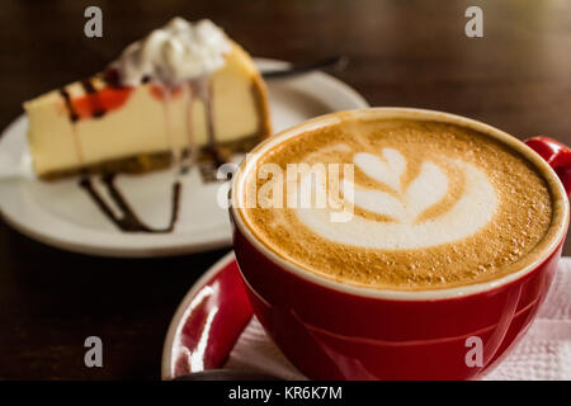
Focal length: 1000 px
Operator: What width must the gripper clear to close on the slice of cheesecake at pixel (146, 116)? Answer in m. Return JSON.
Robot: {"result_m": 0.060}
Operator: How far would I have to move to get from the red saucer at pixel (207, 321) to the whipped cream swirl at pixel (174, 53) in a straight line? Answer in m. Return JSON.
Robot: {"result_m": 0.189}
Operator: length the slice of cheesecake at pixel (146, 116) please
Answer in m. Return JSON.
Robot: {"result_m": 0.120}
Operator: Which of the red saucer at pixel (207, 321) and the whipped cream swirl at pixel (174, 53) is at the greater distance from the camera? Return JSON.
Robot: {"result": "whipped cream swirl"}
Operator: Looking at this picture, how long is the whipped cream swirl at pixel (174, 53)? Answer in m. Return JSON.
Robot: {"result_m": 0.054}
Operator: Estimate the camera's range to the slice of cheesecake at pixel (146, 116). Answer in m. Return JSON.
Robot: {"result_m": 0.505}
